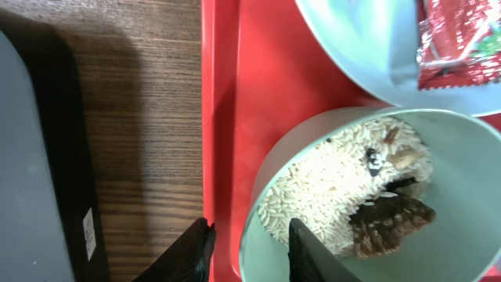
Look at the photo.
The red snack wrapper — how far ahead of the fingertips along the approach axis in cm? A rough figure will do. 5
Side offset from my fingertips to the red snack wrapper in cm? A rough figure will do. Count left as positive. -9
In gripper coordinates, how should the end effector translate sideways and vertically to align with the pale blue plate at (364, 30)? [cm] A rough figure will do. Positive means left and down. -5, -7
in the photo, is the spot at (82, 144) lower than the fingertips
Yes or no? no
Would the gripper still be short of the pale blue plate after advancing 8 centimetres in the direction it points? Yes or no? no
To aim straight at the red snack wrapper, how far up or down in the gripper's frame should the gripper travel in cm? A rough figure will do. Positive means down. -7
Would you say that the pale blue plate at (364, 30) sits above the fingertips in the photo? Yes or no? yes
